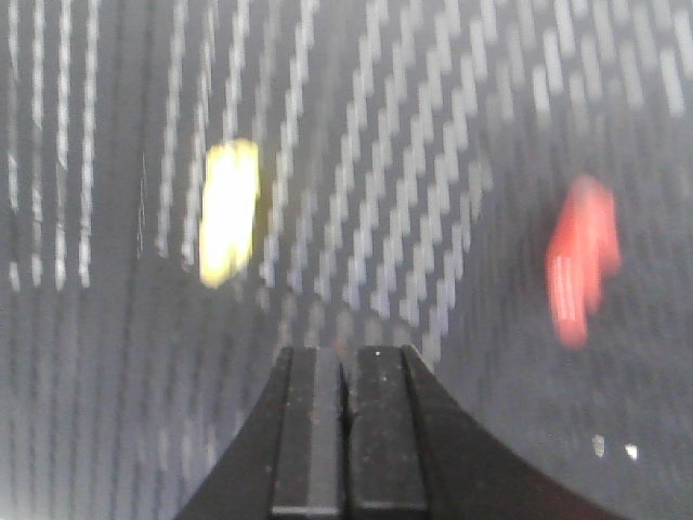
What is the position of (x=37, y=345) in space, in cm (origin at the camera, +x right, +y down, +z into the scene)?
(-19.5, 6.4, 34.3)

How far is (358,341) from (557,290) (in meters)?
0.106

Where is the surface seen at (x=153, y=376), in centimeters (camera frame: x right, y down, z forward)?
(-11.8, 8.1, 33.1)

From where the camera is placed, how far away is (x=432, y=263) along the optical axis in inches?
10.78

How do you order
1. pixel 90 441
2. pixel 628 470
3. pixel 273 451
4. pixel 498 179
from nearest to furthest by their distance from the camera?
pixel 273 451 → pixel 498 179 → pixel 628 470 → pixel 90 441

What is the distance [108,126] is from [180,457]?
207 mm

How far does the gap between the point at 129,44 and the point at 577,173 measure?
23.3cm

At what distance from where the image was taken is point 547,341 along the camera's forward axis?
0.273 m

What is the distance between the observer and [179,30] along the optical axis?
0.275 m

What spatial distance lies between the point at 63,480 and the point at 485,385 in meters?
0.292

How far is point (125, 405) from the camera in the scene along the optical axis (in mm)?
342

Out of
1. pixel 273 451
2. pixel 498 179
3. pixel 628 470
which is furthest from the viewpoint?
pixel 628 470

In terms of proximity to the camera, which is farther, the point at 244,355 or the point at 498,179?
the point at 244,355

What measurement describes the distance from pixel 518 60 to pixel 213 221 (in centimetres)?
17.4

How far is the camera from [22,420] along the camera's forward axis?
0.365 m

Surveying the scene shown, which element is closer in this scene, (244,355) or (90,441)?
(244,355)

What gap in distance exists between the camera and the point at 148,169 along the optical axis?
11.56 inches

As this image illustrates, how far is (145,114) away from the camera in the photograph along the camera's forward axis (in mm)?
288

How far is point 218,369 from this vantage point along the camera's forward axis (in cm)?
32.0

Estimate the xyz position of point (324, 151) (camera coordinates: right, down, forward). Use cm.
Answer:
(-1.2, -4.7, 27.3)

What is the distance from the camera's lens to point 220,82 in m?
0.275

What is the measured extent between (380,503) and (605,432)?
255 mm

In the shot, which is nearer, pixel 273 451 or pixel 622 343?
pixel 273 451
